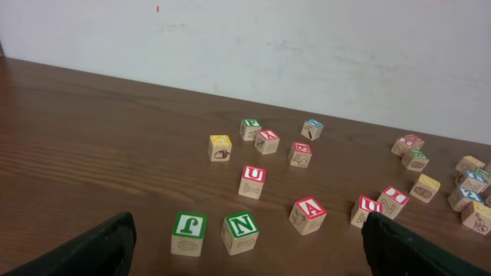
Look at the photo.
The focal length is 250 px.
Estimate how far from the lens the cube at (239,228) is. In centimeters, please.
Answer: From where the picture was taken, the cube at (239,228) is about 25.5 centimeters away.
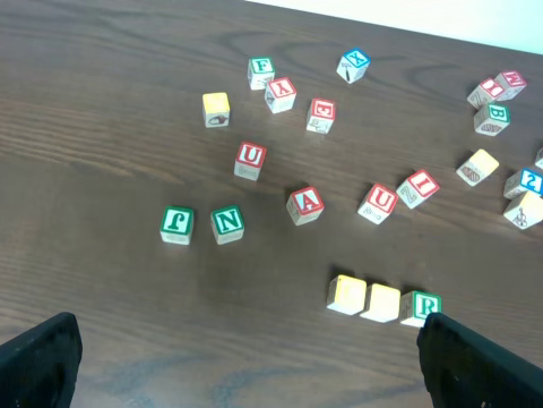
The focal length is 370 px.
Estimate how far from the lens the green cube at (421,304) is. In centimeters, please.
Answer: From where the picture was taken, the green cube at (421,304) is about 37.1 centimeters away.
